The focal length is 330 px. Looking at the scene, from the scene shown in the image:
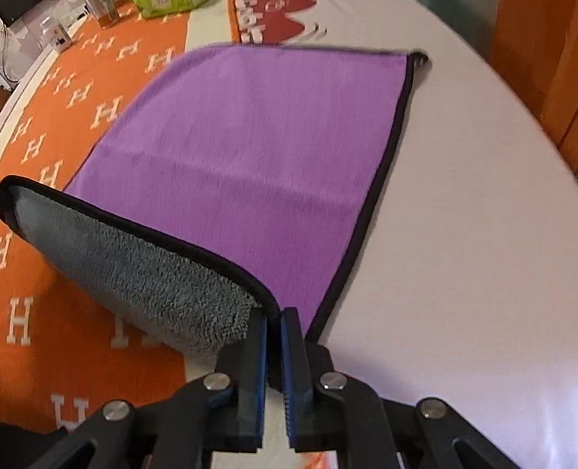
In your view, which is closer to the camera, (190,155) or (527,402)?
(527,402)

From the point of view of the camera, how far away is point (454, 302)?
174 mm

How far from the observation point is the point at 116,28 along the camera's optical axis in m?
0.514

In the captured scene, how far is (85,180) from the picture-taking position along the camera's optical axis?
0.277 metres

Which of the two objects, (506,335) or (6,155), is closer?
(506,335)

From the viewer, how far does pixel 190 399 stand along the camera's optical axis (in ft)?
0.219

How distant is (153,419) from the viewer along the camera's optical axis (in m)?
0.063

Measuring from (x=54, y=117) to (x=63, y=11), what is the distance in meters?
2.099

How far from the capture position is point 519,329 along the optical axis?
15.7cm

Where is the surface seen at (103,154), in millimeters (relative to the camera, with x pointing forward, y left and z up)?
(289, 189, 83)

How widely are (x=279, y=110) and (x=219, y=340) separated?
20.2 centimetres

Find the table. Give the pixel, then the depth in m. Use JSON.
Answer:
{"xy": [511, 212], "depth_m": 0.192}

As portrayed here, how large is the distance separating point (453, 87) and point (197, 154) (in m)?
0.241

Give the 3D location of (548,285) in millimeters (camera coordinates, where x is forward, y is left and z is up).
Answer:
(163, -172, -34)

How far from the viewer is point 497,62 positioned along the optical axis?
277mm

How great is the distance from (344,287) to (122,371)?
159 mm

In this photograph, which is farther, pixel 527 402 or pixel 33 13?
pixel 33 13

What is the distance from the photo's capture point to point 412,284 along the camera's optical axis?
184 mm
